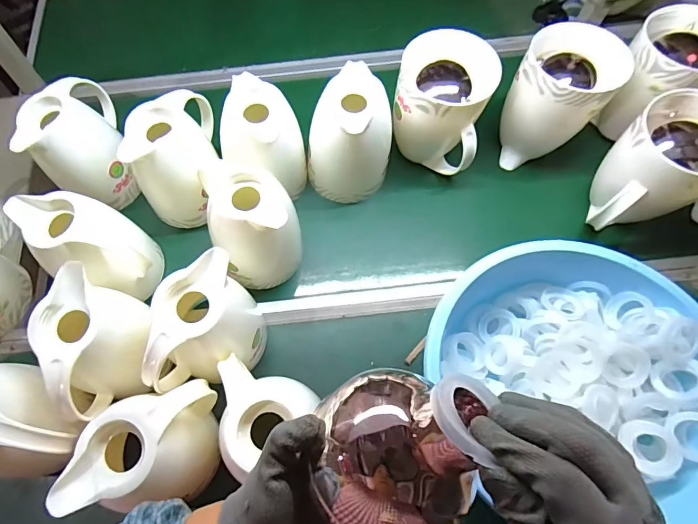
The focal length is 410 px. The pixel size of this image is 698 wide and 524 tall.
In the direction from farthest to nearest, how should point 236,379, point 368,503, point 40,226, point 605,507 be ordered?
point 40,226 → point 236,379 → point 368,503 → point 605,507

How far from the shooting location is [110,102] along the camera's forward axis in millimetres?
728

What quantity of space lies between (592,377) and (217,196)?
21.91 inches

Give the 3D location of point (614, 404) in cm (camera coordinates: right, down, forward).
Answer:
(33.2, 18.3, 56.6)

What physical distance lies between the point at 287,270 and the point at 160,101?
33.0 centimetres

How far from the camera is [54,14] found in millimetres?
920

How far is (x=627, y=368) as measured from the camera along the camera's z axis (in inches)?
23.41

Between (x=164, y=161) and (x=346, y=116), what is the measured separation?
28.6 centimetres

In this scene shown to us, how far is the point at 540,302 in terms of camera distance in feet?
2.136

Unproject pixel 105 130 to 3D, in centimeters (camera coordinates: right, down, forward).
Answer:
(-43.6, -23.3, 69.4)

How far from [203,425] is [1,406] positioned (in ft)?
0.781

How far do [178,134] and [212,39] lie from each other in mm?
518

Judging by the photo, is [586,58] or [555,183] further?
[555,183]

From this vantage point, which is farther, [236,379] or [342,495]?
[236,379]

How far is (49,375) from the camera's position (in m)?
0.433

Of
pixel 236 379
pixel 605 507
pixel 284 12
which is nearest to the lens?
pixel 605 507

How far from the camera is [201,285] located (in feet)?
1.669

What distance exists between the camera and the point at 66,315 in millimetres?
481

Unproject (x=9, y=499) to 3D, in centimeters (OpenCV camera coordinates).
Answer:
(-48.6, 34.0, 52.4)

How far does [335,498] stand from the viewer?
304mm

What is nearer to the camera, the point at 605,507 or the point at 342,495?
the point at 605,507

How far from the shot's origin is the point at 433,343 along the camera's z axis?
54.1 centimetres

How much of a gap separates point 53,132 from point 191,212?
246 mm
